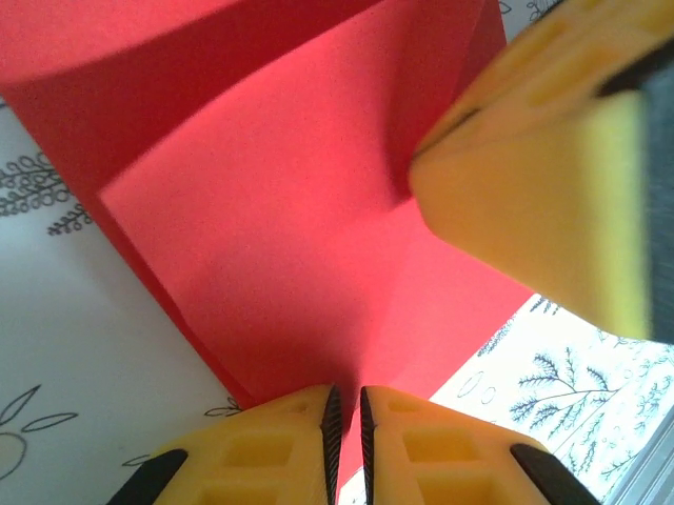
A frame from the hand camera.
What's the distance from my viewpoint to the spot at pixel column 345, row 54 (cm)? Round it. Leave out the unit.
8
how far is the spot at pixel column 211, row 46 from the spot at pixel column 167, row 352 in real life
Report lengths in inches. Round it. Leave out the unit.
2
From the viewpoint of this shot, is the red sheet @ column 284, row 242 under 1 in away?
Nope.
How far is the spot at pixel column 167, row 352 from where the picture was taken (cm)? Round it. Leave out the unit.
7
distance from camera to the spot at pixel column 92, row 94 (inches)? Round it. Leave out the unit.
2
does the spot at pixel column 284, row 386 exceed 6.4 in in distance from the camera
Nope.
